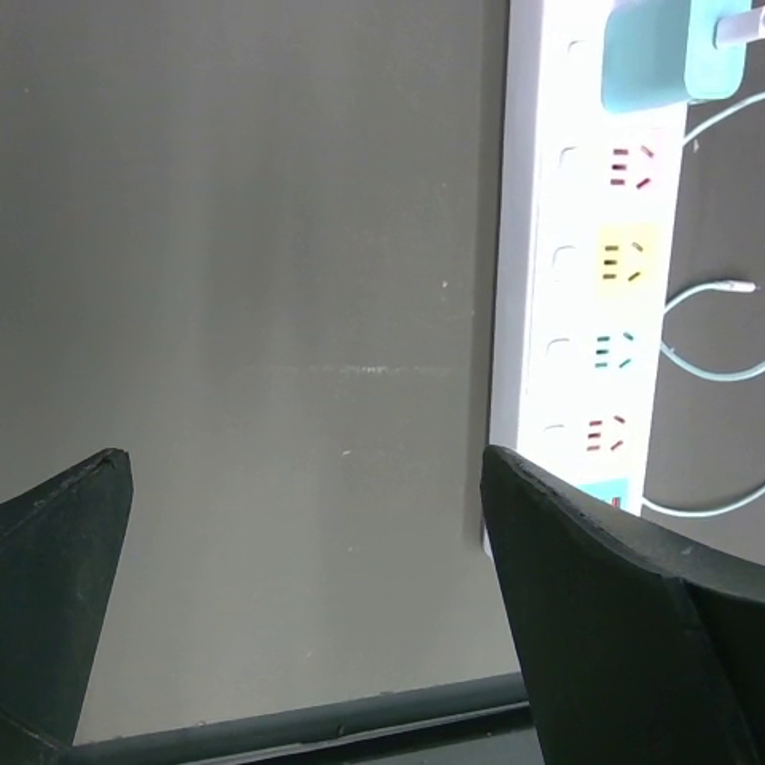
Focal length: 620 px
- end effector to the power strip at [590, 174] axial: 0.163 metres
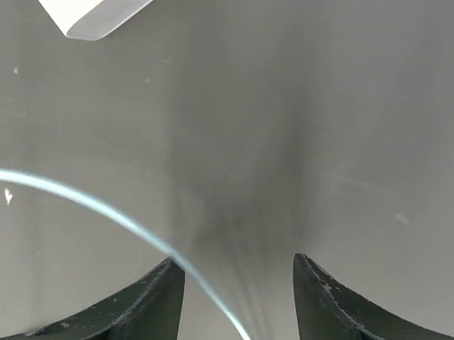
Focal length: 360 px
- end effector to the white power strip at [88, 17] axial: 0.021 metres
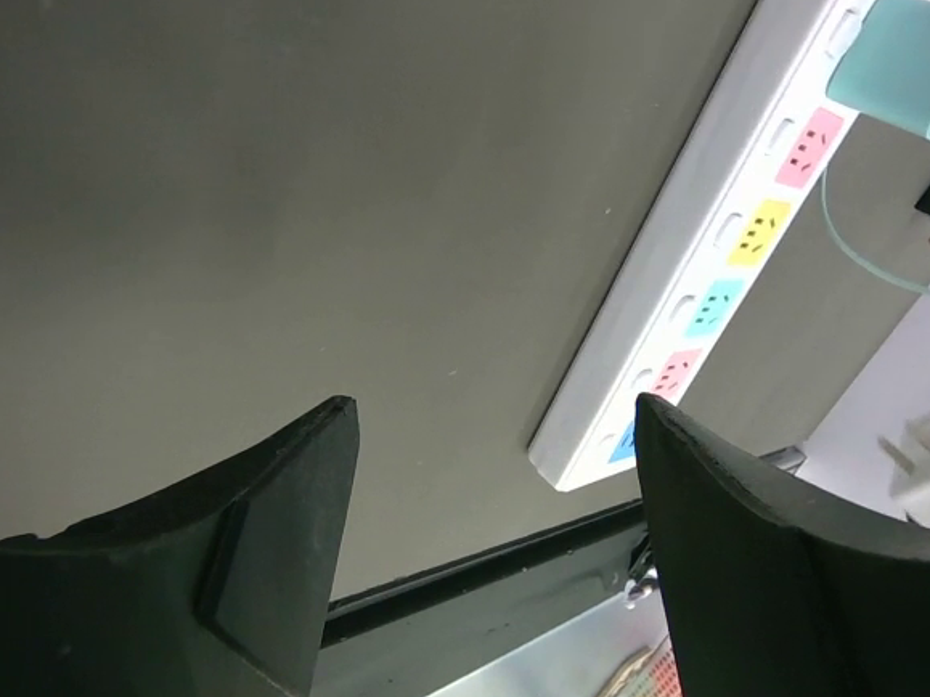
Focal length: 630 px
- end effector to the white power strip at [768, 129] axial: 0.136 metres
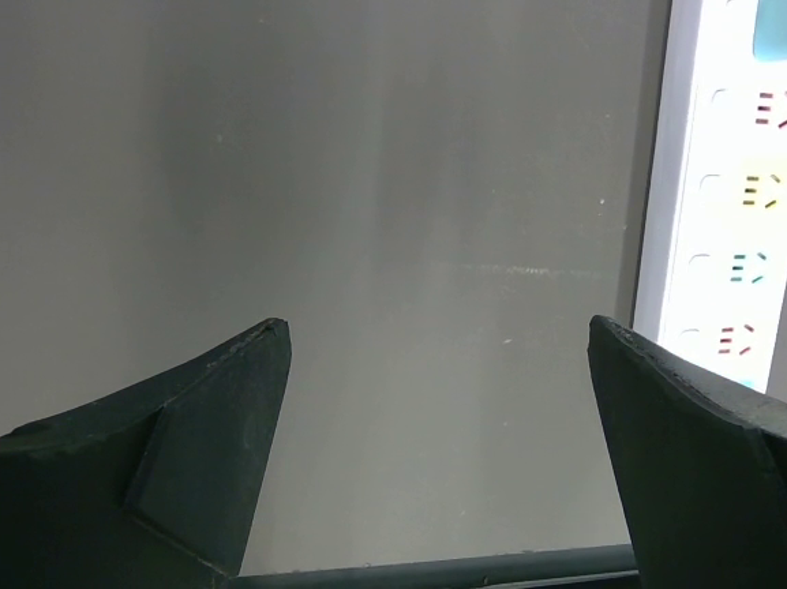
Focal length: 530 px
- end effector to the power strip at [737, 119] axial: 0.145 metres
